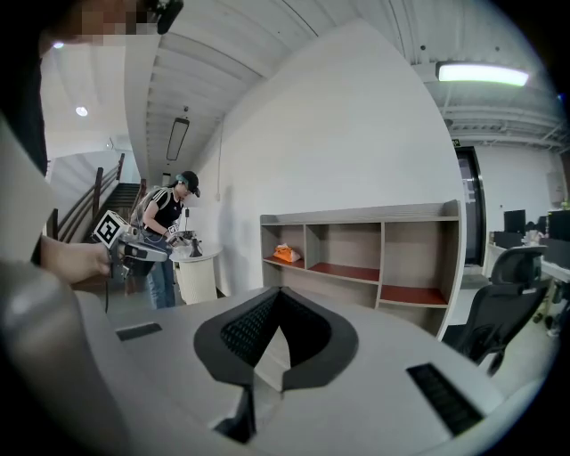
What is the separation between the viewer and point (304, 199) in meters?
0.740

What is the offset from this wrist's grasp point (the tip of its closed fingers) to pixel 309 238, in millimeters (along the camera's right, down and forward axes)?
(131, 16, 505)

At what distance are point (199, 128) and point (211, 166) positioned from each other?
0.816m

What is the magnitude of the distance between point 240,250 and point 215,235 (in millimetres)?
678

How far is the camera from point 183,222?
33.05 inches

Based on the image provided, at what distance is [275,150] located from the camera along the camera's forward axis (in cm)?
89.2

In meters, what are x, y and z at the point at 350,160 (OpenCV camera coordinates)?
(0.317, -0.294, 0.558)

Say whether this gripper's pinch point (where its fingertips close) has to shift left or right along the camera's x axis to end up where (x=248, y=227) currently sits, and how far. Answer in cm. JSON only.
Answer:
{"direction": "left", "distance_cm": 29.2}

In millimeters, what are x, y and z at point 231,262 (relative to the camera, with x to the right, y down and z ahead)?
(-561, 424, 1376)

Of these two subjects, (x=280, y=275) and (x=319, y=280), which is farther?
(x=280, y=275)

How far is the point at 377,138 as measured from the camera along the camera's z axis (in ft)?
1.525

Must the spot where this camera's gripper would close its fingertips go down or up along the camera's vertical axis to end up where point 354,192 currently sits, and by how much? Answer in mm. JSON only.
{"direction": "up", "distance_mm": 191}

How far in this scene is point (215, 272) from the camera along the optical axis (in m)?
1.723

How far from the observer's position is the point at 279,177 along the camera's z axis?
2.857ft

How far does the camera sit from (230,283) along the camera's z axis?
1.425 metres

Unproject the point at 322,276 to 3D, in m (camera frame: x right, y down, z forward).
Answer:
(0.215, 0.286, 0.677)

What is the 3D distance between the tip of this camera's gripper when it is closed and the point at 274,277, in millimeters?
823

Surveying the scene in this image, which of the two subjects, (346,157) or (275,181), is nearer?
(346,157)

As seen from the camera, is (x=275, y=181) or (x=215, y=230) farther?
(x=215, y=230)

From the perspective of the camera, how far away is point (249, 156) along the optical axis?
1.118 metres

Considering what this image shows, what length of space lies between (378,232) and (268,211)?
0.688 m

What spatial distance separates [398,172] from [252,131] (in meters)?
1.205

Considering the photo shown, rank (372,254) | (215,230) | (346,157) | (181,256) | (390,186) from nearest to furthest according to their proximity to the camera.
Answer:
(390,186) → (372,254) → (346,157) → (181,256) → (215,230)

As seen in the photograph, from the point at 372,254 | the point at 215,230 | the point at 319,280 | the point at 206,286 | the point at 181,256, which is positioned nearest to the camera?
the point at 372,254

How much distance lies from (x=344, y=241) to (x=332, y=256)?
99 mm

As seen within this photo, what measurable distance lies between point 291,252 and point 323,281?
0.237 metres

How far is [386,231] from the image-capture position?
1.531 ft
